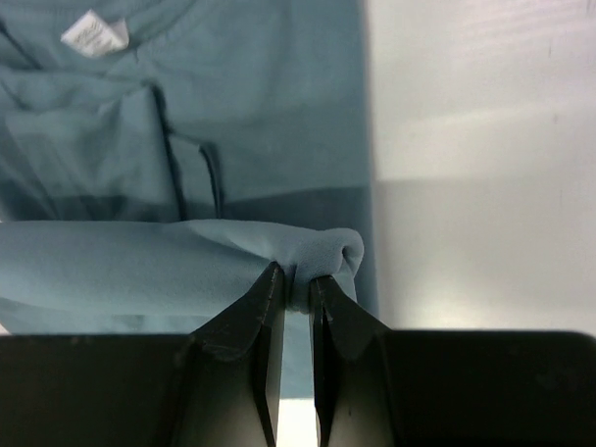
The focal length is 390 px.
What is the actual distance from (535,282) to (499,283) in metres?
0.017

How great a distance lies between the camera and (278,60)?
17.9 centimetres

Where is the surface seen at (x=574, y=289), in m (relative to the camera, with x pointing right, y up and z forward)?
(0.144, -0.034, 0.199)

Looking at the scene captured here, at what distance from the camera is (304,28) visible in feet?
0.559

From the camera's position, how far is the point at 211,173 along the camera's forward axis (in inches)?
8.48

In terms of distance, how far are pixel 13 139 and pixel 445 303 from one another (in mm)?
284

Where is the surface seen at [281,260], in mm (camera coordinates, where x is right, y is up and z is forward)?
(-6, -14, 144)

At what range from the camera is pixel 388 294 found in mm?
232

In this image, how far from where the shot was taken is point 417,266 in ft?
0.713

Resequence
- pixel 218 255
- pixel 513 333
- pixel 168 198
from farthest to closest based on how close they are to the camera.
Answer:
pixel 168 198
pixel 218 255
pixel 513 333

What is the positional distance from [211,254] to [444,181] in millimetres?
117

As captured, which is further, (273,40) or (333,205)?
(333,205)

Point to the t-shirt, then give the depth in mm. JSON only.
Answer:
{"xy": [271, 81], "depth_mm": 185}

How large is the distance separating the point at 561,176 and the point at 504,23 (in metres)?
0.073

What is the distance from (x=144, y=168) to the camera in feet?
0.726

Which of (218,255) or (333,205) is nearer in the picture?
(218,255)

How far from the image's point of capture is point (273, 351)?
0.308 feet

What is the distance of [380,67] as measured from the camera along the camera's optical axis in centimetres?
17.2
